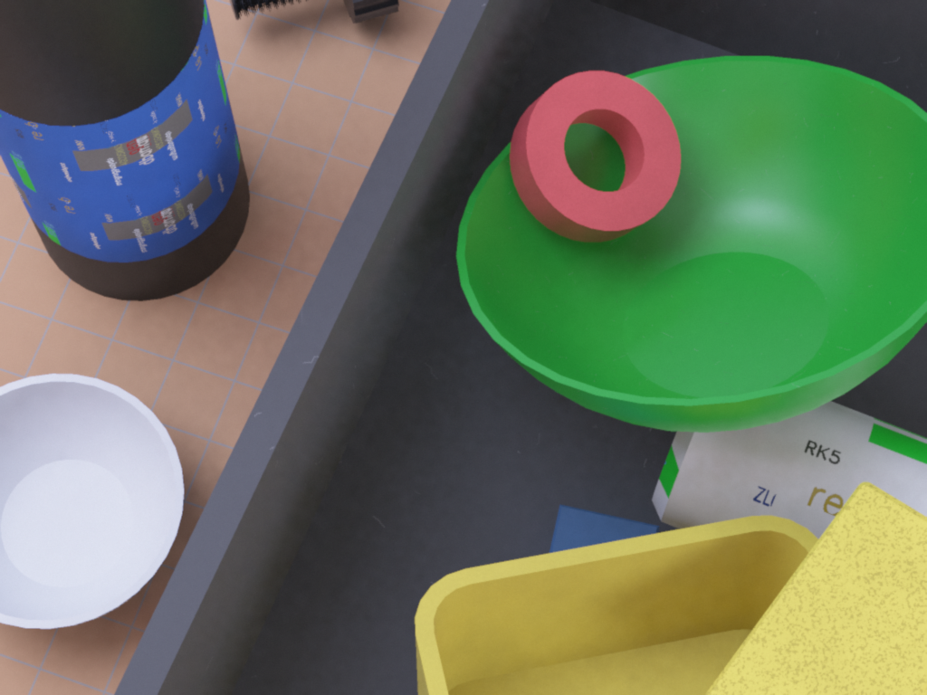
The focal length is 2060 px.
The nearer to the camera, of point x=555, y=42 and point x=837, y=600, is point x=837, y=600.
The camera is separated from point x=221, y=490 by 26.7 in.
The 3D distance between point x=221, y=490 and the bowl seen at x=726, y=256 comes to 8.9 in.
The scene depth at the bowl seen at x=726, y=256 is 31.1 in.
